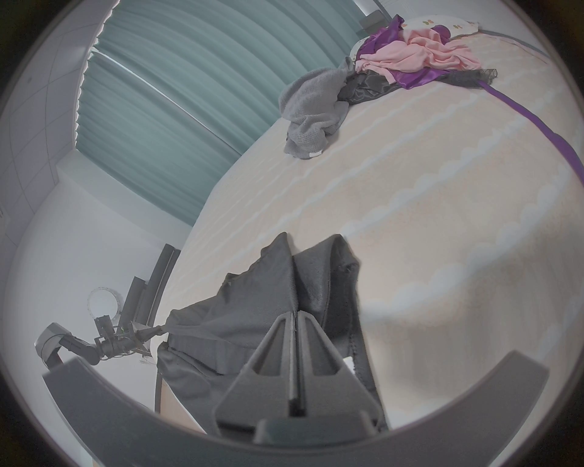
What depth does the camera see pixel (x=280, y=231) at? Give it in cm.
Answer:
~22.8 cm
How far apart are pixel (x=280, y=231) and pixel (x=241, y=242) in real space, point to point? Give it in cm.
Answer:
~11.4 cm
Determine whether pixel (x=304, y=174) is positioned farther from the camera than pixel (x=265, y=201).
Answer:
No
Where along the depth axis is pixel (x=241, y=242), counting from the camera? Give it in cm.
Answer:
~30.3 cm
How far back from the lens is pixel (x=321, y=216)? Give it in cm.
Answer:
~18.5 cm
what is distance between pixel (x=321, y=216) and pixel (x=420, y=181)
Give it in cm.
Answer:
~11.2 cm
